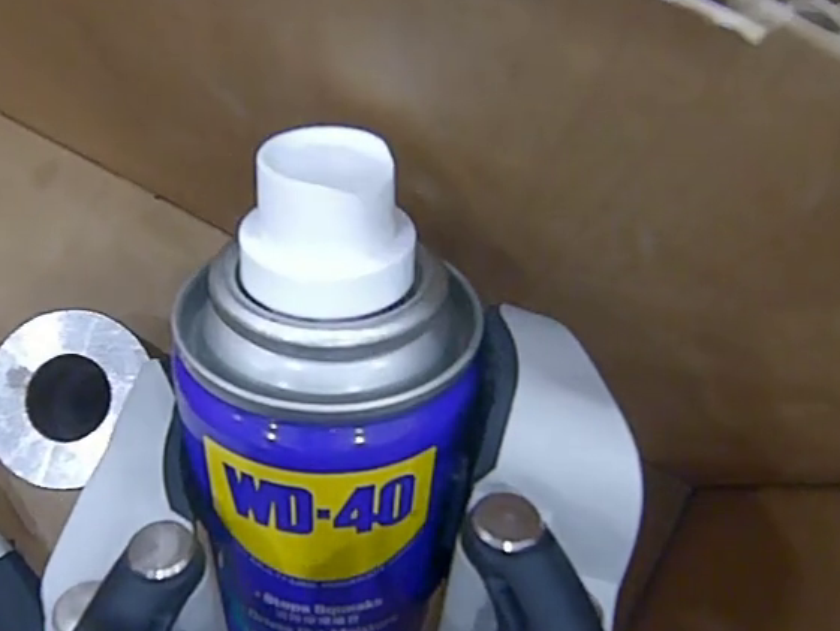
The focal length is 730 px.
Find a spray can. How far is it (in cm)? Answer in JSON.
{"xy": [327, 348], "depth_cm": 8.4}
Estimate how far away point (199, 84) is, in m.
0.116
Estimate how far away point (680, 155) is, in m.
0.071
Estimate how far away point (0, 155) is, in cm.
20.7
